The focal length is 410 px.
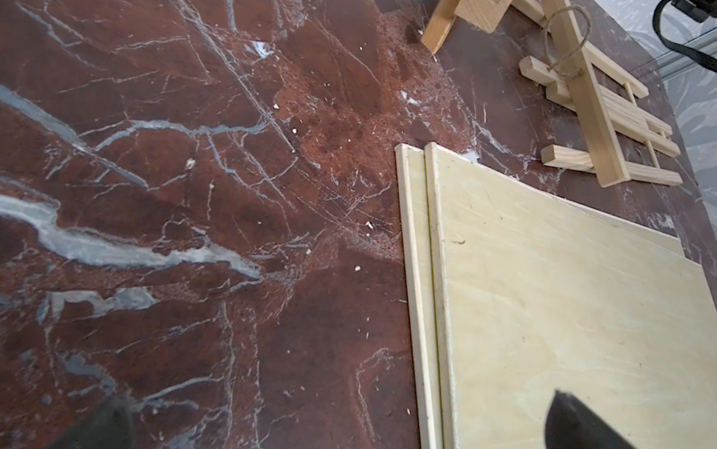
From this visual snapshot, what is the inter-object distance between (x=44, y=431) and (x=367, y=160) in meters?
0.184

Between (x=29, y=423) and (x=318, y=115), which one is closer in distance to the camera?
(x=29, y=423)

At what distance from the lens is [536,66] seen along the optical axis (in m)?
0.394

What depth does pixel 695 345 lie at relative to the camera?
0.439 m

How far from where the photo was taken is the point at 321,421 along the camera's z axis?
0.628 ft

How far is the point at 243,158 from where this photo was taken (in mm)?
197

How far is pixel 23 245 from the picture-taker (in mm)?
137

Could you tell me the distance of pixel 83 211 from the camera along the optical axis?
0.151 metres

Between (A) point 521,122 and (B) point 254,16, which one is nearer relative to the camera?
(B) point 254,16

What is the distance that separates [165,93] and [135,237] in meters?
0.064

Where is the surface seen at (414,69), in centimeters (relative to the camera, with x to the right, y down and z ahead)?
(4.1, -10.8, 30.1)

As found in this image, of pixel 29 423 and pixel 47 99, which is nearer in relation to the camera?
pixel 29 423

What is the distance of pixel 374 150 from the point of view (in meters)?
0.255

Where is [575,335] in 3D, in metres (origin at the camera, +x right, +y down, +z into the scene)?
(0.153, 0.072, 0.312)

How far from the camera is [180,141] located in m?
0.179

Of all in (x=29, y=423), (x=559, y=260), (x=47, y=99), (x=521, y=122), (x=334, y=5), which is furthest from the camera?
(x=521, y=122)

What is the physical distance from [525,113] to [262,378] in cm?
33.0

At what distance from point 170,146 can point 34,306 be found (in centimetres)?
7.5

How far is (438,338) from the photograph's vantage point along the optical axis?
23.7 cm

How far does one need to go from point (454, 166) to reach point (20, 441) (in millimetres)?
243

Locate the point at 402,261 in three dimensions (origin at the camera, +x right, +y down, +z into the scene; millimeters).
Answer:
(25, 19, 246)

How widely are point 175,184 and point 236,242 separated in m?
0.035

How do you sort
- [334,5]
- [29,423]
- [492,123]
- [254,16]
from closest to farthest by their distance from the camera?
[29,423] < [254,16] < [334,5] < [492,123]
